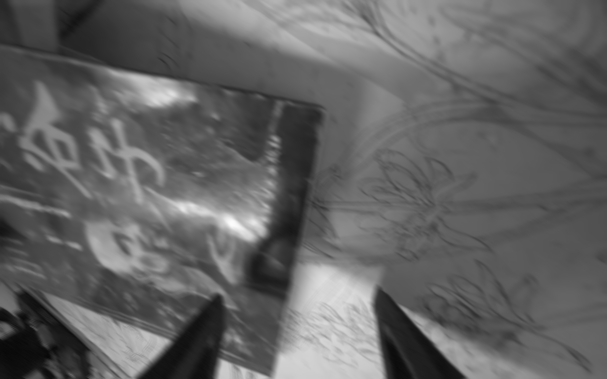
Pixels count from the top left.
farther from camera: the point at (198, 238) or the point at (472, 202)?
point at (198, 238)

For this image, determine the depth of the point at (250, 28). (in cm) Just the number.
10.4

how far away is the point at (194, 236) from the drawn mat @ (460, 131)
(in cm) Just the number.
12.0

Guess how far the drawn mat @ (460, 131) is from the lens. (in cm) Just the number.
7.8

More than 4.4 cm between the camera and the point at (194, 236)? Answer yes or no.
Yes

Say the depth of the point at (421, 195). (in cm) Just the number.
8.8

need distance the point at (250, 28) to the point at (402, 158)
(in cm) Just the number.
9.1

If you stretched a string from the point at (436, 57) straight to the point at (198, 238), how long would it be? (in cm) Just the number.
12.2

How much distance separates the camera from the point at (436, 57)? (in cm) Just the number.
7.7

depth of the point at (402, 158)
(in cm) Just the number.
8.8

